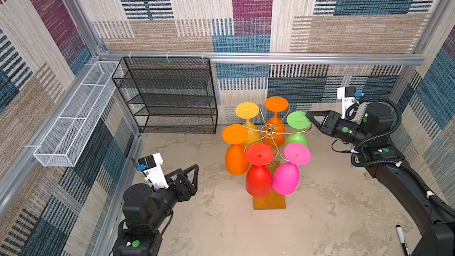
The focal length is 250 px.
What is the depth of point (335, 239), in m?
0.890
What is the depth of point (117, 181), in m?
1.095
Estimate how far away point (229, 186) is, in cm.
103.6
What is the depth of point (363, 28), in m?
0.916
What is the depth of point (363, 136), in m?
0.666
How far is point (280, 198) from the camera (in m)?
0.965
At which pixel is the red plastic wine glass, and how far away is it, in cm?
(258, 180), 75.8 cm
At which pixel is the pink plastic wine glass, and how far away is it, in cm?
(285, 182), 78.4 cm
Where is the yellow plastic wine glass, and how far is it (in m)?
(247, 110), 0.806 m
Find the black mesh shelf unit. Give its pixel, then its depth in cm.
(163, 95), 112.6 cm
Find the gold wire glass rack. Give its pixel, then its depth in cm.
(270, 201), 96.1 cm
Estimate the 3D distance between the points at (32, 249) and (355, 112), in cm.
93.7
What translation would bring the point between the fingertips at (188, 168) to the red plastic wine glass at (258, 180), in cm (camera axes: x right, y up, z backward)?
20.1, -3.9, -3.2
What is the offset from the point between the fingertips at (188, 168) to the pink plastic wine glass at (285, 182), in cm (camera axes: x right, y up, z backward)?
28.5, -4.7, -5.8
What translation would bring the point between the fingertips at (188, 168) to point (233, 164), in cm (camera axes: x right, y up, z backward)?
12.2, 0.5, -7.8
